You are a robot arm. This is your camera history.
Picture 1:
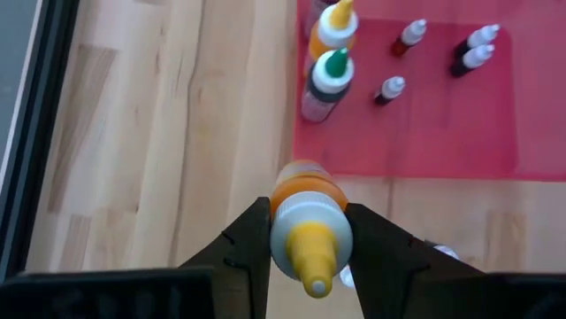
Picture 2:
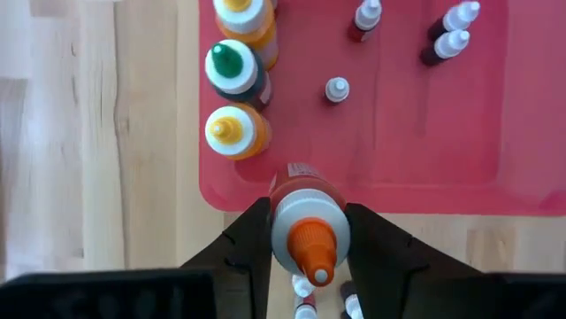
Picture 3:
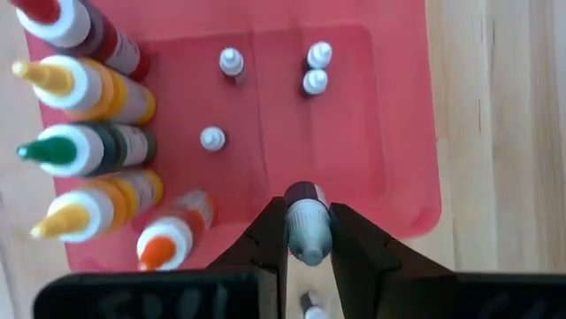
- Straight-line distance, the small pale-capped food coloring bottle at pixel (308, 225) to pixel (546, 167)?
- The distance is about 32.7 cm.
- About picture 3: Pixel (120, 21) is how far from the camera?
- Approximately 23.2 cm.
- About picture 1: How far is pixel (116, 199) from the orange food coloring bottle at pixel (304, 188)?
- They're about 24.8 cm apart.
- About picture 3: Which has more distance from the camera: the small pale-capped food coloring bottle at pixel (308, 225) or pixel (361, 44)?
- Pixel (361, 44) sits farther back.
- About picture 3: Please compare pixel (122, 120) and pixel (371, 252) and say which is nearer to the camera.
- Pixel (371, 252) is closest.
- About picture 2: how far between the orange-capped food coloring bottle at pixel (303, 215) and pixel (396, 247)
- ~3.1 cm
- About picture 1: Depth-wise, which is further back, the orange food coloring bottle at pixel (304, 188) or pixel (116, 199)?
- That's pixel (116, 199).
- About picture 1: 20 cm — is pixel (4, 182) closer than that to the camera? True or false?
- false
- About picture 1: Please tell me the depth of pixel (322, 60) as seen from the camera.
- Around 20.0 cm.
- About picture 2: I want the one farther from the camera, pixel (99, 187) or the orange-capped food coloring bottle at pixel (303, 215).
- Pixel (99, 187) is further away.
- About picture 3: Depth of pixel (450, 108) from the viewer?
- That's 26.9 cm.
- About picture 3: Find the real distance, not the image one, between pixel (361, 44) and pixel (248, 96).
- They're about 11.2 cm apart.
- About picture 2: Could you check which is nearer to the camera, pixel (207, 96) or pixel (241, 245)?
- Pixel (241, 245), by the look of it.
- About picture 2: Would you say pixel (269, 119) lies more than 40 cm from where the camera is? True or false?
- false
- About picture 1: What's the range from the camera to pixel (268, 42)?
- Approximately 30.1 cm.
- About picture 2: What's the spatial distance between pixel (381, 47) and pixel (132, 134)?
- Approximately 23.3 cm.
